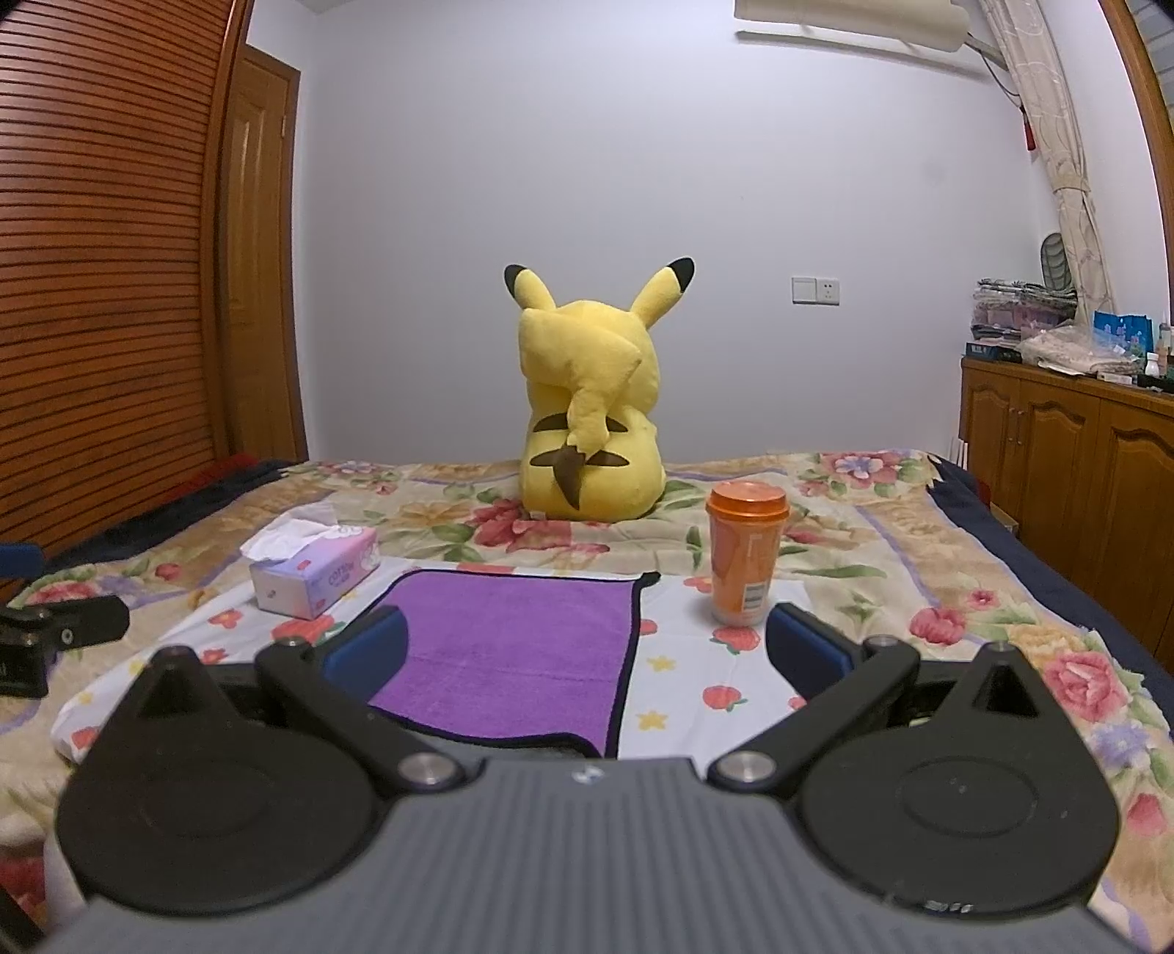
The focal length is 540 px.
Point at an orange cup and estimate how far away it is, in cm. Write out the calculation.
Position in the image: (748, 511)
Endpoints: (711, 553), (777, 553)
Apparent size = 777 − 711 = 66 px
Actual size ≈ 6.4 cm
Depth = focal length × actual size ÷ apparent size = 540 × 6.4 ÷ 66 = 52.4 cm
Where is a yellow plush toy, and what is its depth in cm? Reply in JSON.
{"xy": [588, 359], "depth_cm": 78.8}
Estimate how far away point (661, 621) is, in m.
0.536
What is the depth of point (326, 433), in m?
2.040
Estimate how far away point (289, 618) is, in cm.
52.6
